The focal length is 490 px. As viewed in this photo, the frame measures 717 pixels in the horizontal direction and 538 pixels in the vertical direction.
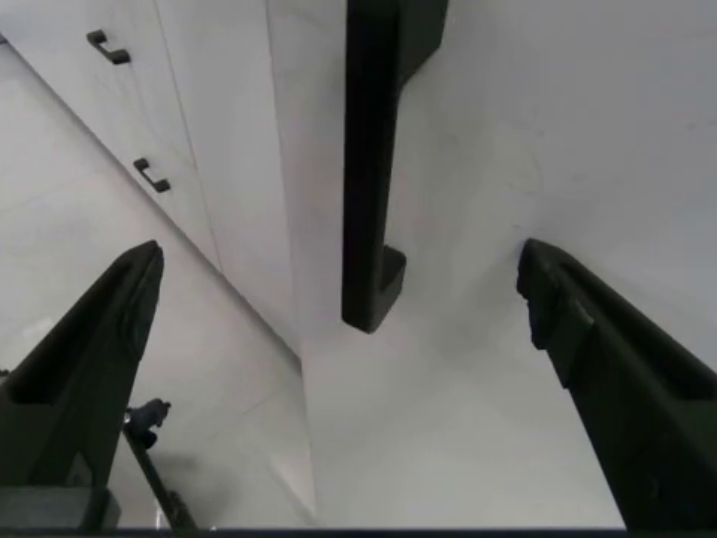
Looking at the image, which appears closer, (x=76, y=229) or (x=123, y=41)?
(x=123, y=41)

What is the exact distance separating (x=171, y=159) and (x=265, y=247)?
240 mm

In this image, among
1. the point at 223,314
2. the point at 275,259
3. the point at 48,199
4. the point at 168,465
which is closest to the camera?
the point at 275,259

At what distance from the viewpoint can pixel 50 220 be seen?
98.5 cm

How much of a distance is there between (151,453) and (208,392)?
11.9cm

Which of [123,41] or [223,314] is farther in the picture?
[223,314]

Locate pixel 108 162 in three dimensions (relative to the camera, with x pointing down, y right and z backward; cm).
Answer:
(-25.1, -58.9, -109.5)

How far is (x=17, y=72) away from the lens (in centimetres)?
132.8

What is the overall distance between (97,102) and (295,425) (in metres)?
0.693

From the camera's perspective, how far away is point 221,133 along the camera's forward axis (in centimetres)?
50.6

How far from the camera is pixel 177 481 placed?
26.37 inches

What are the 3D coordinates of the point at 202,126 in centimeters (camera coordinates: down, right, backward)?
(-16.0, -17.6, -53.5)

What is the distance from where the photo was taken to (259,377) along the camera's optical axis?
75.6 cm

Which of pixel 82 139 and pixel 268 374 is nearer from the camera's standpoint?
pixel 268 374

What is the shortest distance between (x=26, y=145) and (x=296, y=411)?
0.992 metres

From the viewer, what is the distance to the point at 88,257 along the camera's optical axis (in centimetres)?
92.3

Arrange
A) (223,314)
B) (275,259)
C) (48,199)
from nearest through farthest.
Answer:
(275,259), (223,314), (48,199)

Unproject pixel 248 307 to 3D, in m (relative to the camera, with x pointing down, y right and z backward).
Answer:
(0.068, -0.194, -0.840)

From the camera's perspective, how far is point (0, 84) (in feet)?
4.255

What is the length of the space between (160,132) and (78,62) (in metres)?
0.340

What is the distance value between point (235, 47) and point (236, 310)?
522 millimetres

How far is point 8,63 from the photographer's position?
136.0cm

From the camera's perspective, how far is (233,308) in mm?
838
